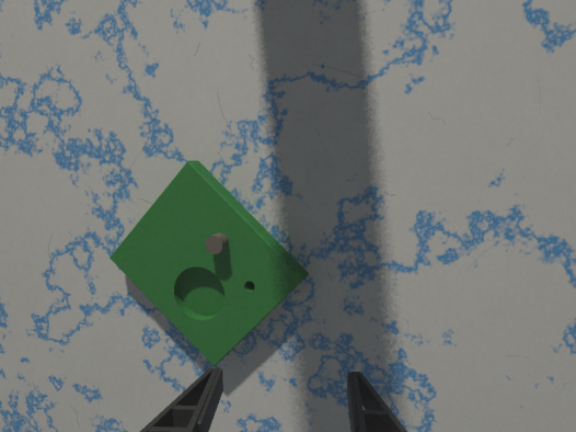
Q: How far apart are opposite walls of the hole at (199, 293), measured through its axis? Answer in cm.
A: 3
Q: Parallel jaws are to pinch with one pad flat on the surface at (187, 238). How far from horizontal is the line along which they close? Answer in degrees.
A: 90
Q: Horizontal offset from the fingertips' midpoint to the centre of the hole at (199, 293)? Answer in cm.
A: 6
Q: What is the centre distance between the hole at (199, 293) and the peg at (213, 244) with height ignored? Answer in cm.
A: 3
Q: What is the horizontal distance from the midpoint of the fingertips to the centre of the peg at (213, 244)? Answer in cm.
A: 6
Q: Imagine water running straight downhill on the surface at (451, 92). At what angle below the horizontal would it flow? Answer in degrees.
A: 0
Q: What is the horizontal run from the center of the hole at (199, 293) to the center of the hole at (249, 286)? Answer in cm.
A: 3
